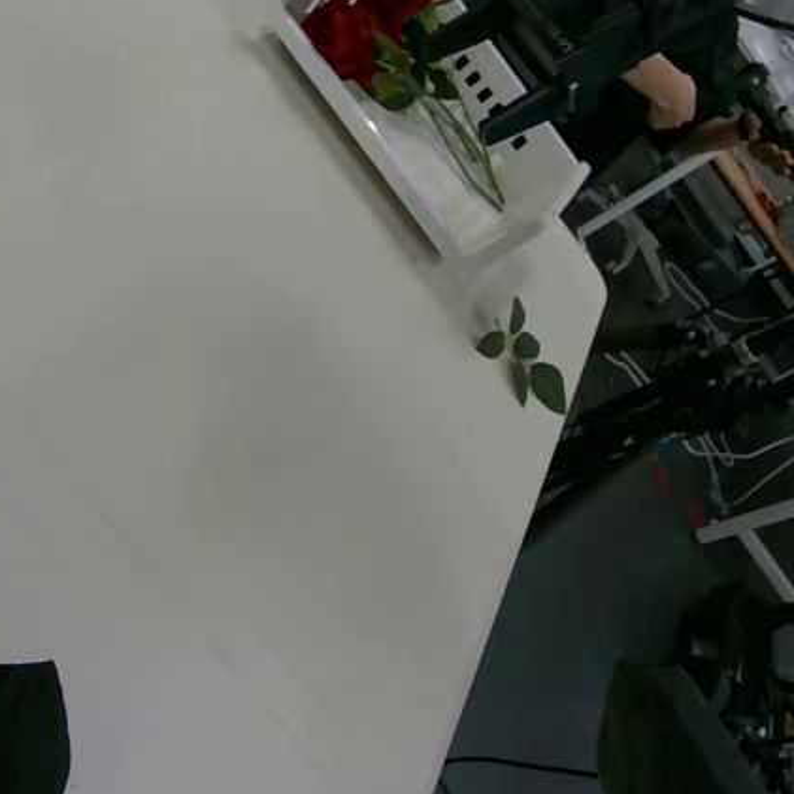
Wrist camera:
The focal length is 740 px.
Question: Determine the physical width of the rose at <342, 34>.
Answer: 6.0cm

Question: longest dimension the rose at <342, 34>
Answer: 8.7cm

